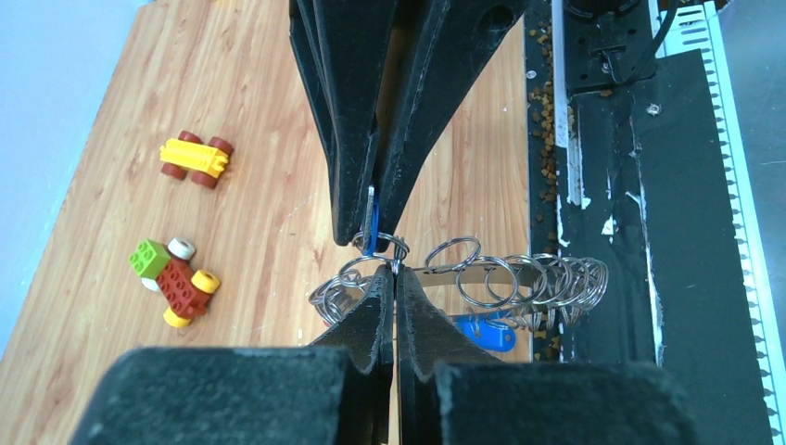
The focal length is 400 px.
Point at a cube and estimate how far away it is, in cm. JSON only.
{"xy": [148, 260], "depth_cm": 42.9}
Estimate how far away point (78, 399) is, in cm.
46.4
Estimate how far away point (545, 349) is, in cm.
30.1
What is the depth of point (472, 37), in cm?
8.9
